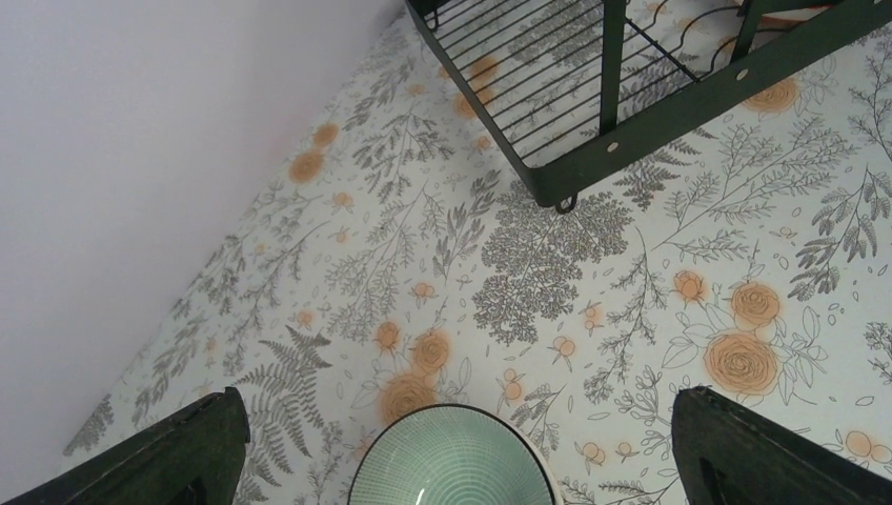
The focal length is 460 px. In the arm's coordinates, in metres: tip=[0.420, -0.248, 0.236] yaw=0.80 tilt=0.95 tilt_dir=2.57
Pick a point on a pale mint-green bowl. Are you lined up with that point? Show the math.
Pale mint-green bowl: pixel (452, 463)
Where the gripper would land if lowered vertically: (546, 458)
Error right in the image: about -0.057 m
Error up in the image: about 0.000 m
Image right, in the arm's axes = (cos(yaw), sin(yaw)) = (cos(0.80), sin(0.80)) = (0.697, 0.717)
Image up, in the arm's axes = (-sin(yaw), cos(yaw)) = (-0.717, 0.697)
Move = error right * image right + error up * image up = -0.057 * (0.697, 0.717) + 0.000 * (-0.717, 0.697) = (-0.040, -0.041) m
Target = tip + move = (0.420, -0.248) + (-0.040, -0.041) = (0.380, -0.289) m
Distance to move = sqrt((-0.040)^2 + (-0.041)^2) = 0.057 m
Lined up (within 0.02 m)? 0.057 >= 0.02, so no
